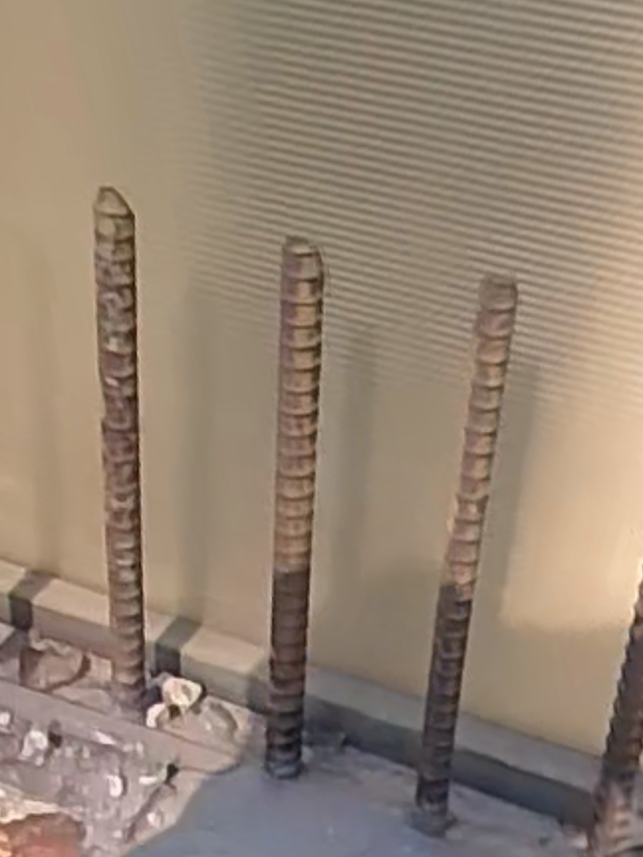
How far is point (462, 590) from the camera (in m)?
0.626
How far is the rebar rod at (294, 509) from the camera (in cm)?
65.8
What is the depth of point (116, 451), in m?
0.673
